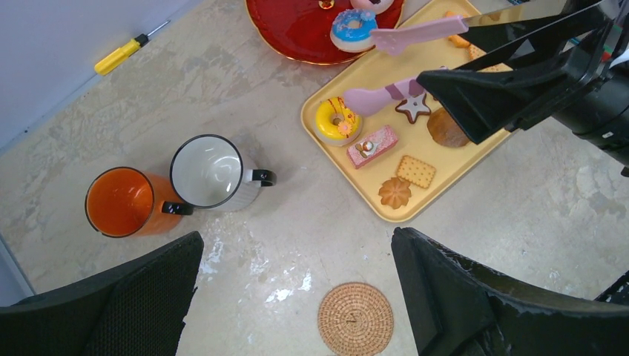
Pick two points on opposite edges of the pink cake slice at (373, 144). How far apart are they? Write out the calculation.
True size ~ 7.0 cm
Edges: (349, 160), (394, 132)
Size in the image = sqrt((394 - 349)**2 + (160 - 132)**2) = 53 px
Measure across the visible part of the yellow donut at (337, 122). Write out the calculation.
True size ~ 6.5 cm
Edges: (319, 107), (352, 140)
Size in the image = sqrt((352 - 319)**2 + (140 - 107)**2) = 47 px
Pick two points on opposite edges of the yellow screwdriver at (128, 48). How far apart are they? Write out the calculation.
True size ~ 13.1 cm
Edges: (97, 72), (162, 23)
Size in the image = sqrt((162 - 97)**2 + (72 - 23)**2) = 81 px
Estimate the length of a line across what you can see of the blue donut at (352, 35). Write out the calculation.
True size ~ 6.2 cm
Edges: (332, 25), (377, 25)
Size in the image = 377 - 332 = 45 px
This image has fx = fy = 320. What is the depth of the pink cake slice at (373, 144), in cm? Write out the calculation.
Depth = focal length * true size / size in the image = 320 * 7.0 / 53 = 42.3 cm
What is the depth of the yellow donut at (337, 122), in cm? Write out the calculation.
Depth = focal length * true size / size in the image = 320 * 6.5 / 47 = 44.3 cm
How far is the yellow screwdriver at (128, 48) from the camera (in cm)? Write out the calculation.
Depth = focal length * true size / size in the image = 320 * 13.1 / 81 = 51.8 cm
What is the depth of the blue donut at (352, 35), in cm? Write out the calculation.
Depth = focal length * true size / size in the image = 320 * 6.2 / 45 = 44.1 cm
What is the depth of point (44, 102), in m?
0.507
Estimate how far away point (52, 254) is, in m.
0.470
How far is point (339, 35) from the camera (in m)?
0.442
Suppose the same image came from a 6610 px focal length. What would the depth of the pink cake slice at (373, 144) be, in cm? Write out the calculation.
Depth = focal length * true size / size in the image = 6610 * 7.0 / 53 = 873.0 cm
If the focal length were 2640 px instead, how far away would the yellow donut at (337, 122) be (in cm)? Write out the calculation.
Depth = focal length * true size / size in the image = 2640 * 6.5 / 47 = 365.1 cm
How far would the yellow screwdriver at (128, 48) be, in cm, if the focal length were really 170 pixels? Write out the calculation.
Depth = focal length * true size / size in the image = 170 * 13.1 / 81 = 27.5 cm
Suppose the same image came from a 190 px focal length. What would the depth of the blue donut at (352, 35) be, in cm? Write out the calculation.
Depth = focal length * true size / size in the image = 190 * 6.2 / 45 = 26.2 cm
